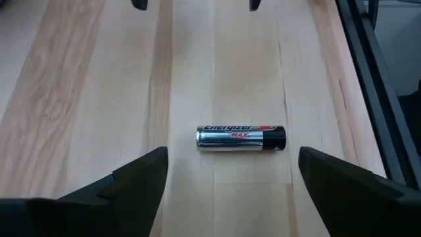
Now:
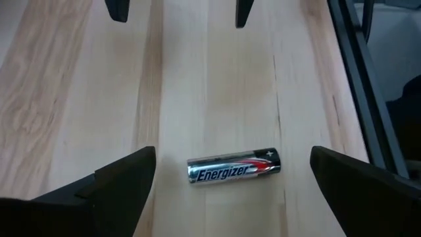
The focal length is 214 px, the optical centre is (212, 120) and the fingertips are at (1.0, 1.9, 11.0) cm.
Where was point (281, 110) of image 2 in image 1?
[287, 95]
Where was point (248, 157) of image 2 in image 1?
[254, 131]
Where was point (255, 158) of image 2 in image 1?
[261, 133]
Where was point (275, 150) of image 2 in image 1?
[282, 128]
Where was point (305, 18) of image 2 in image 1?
[311, 7]
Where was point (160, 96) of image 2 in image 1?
[170, 84]
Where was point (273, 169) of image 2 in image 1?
[278, 146]
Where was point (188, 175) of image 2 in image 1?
[197, 139]
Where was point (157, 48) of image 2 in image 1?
[167, 42]
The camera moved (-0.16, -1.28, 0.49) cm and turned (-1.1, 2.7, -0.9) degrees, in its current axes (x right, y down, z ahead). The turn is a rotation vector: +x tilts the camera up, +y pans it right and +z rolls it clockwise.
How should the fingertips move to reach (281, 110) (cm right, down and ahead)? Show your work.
In image 1: (287, 95)
Lens distortion: small
With the camera's turn undone = (287, 95) rotated by (1.1, -2.7, 0.9) degrees = (276, 92)
Shift in y = 92 - 110 = -18 px
Pixels from centre = 92 - 120 = -28 px
Depth = (focal length · move down - pixels from centre · move ahead) / shift = (214 · (-1.28) - (-28) · 0.49) / (-18) = (-273.92 - (-13.72)) / (-18) = -260.2 / (-18) = 14.5 cm
Right of the camera = (x - centre x) · depth / focal length = (281 - 212) · 14.5 / 214 = 4.7 cm
Down from the camera = (y - centre y) · depth / focal length = (110 - 120) · 14.5 / 214 = -0.7 cm
Offset = (right, down, depth) - fingertips = (4.7, -0.7, 14.5) - (1.0, 1.9, 11.0) = (3.7, -2.6, 3.5) cm
Would the fingertips close on that exact spot? no
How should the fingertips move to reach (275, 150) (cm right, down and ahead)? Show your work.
In image 1: (282, 128)
Lens distortion: small
With the camera's turn undone = (282, 128) rotated by (1.1, -2.7, 0.9) degrees = (271, 125)
Shift in y = 125 - 150 = -25 px
Pixels from centre = 125 - 120 = 5 px
Depth = (focal length · move down - pixels from centre · move ahead) / shift = (214 · (-1.28) - 5 · 0.49) / (-25) = (-273.92 - 2.45) / (-25) = -276.37 / (-25) = 11.1 cm
Right of the camera = (x - centre x) · depth / focal length = (275 - 212) · 11.1 / 214 = 3.3 cm
Down from the camera = (y - centre y) · depth / focal length = (150 - 120) · 11.1 / 214 = 1.6 cm
Offset = (right, down, depth) - fingertips = (3.3, 1.6, 11.1) - (1.0, 1.9, 11.0) = (2.3, -0.3, 0.1) cm
Would the fingertips close on that exact spot? maybe
